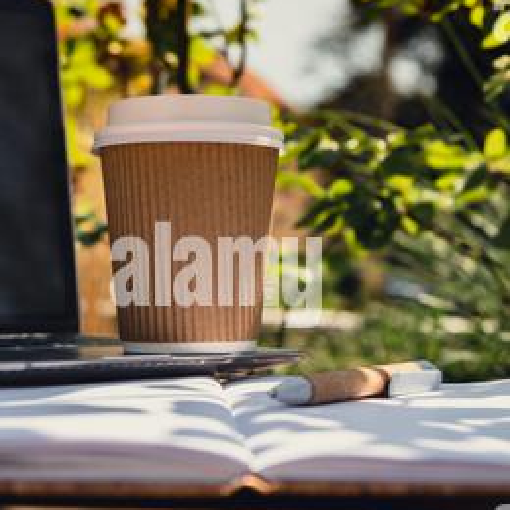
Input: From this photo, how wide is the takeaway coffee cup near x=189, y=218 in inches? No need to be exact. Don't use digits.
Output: Three inches.
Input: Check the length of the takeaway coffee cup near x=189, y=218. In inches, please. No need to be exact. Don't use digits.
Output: Five inches.
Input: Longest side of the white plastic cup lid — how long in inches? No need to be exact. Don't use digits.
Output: Three inches.
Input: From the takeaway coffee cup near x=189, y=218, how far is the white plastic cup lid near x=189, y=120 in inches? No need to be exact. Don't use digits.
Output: Two inches.
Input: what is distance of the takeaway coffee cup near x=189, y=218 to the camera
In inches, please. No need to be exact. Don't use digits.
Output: Thirty-two inches.
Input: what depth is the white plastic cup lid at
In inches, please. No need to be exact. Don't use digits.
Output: Thirty-two inches.
